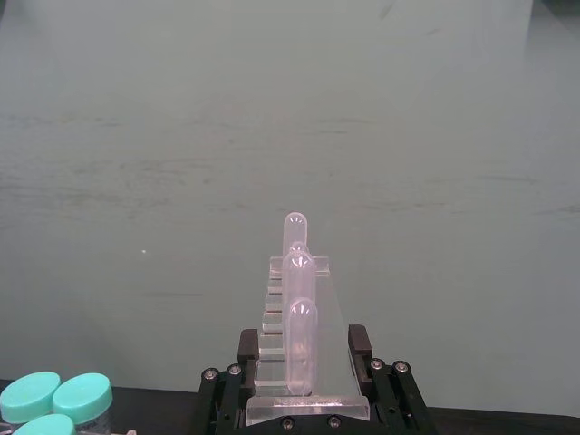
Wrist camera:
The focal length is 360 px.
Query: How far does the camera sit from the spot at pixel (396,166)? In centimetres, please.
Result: About 55.3 centimetres from the camera.
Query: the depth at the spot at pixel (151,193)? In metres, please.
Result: Depth: 0.609 metres.
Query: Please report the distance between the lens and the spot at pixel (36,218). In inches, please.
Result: 25.2 inches or so.
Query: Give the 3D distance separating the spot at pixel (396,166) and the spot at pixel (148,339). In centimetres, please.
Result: I get 56.5 centimetres.
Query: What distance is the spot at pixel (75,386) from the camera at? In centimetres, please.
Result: Looks like 23.5 centimetres.
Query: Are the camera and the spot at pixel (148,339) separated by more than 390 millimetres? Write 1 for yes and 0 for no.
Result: 1
